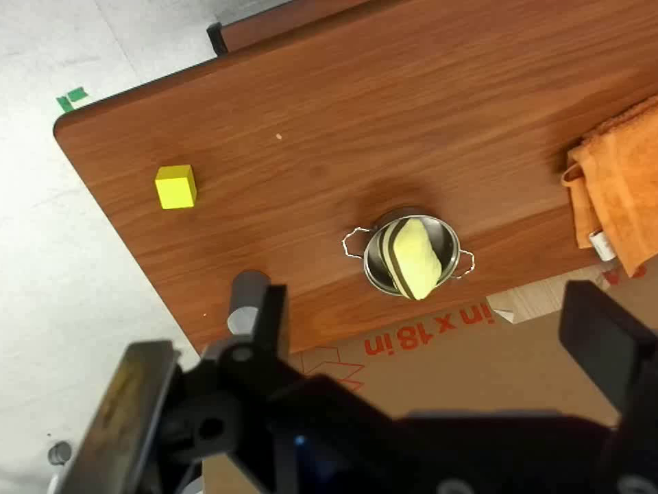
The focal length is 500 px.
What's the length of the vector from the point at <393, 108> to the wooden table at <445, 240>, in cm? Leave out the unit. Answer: 14.9
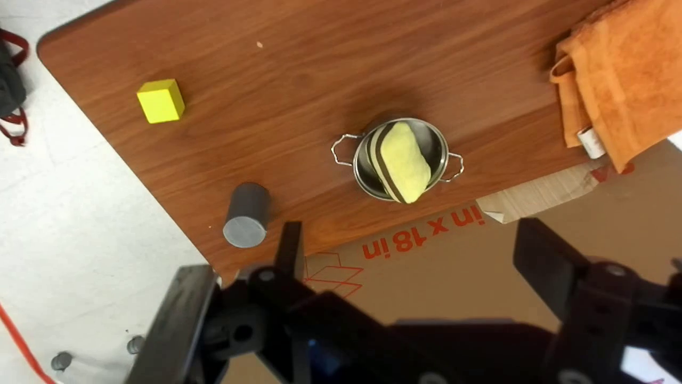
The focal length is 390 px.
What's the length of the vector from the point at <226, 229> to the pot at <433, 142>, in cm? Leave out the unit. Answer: 23.6
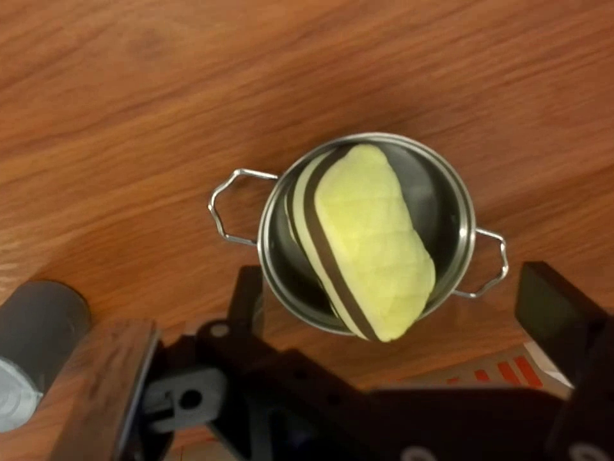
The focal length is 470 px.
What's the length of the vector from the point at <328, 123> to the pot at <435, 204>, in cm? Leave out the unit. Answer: 6.6
